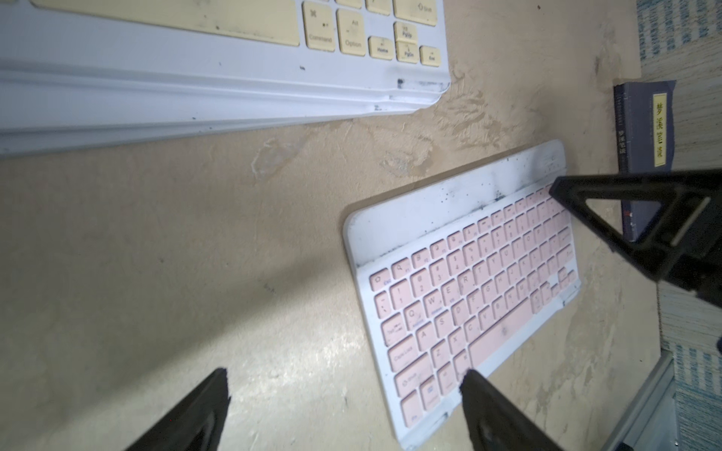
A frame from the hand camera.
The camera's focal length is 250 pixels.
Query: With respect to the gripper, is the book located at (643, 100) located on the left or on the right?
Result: right
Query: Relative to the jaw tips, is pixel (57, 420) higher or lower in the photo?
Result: lower
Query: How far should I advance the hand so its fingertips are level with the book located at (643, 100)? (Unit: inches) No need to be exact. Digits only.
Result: 10
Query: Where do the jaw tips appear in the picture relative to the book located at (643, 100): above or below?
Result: below
